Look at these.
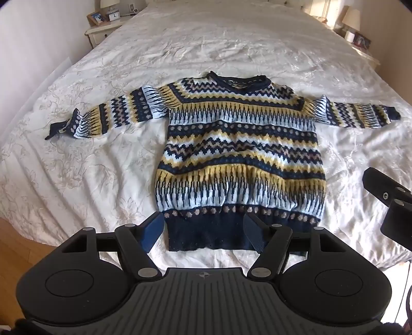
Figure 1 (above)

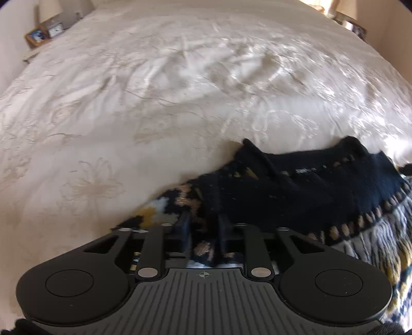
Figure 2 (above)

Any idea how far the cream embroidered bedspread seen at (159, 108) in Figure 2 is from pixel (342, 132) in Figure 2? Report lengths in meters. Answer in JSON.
{"answer_m": 0.290}

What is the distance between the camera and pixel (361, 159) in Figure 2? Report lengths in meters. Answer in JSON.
{"answer_m": 0.194}

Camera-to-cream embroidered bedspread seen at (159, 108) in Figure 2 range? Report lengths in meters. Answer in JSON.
{"answer_m": 0.255}

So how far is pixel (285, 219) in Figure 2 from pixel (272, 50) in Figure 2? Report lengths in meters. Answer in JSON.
{"answer_m": 0.435}

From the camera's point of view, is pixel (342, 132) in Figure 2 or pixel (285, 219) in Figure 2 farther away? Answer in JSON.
{"answer": "pixel (342, 132) in Figure 2"}

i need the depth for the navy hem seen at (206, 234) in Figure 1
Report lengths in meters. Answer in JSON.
{"answer_m": 0.340}

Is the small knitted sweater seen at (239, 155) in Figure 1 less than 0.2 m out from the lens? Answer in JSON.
{"answer": false}

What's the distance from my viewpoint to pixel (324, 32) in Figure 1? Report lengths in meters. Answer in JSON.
{"answer_m": 0.917}

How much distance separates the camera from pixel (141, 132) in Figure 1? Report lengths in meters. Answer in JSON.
{"answer_m": 0.446}

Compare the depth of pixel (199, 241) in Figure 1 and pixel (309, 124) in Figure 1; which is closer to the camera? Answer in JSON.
{"answer": "pixel (199, 241) in Figure 1"}

